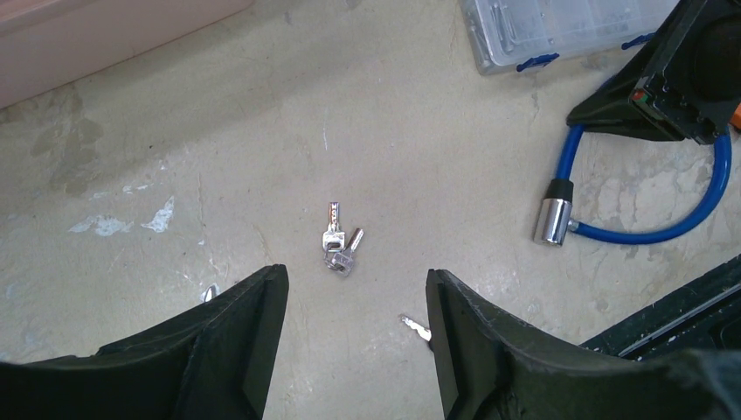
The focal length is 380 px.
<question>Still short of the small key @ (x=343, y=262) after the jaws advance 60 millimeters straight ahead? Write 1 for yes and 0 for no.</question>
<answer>1</answer>
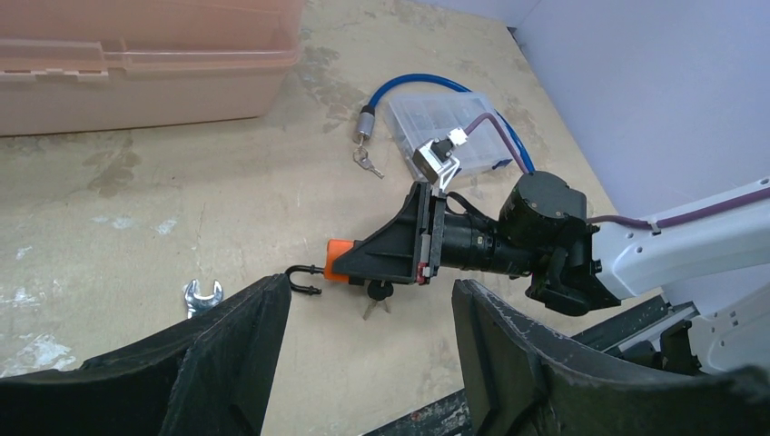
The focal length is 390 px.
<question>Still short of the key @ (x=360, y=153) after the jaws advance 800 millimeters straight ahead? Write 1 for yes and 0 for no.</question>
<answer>0</answer>
